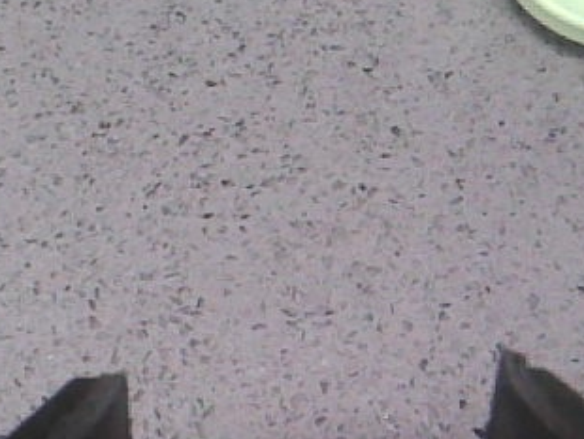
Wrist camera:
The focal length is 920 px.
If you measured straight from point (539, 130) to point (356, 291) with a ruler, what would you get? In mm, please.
about 71 millimeters
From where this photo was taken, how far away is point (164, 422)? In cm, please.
about 20.4 centimeters
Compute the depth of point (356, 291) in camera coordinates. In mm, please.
about 222 millimeters
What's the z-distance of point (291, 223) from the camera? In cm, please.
about 23.2 centimeters
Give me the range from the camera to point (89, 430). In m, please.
about 0.103 meters
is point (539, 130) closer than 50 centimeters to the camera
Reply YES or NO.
YES
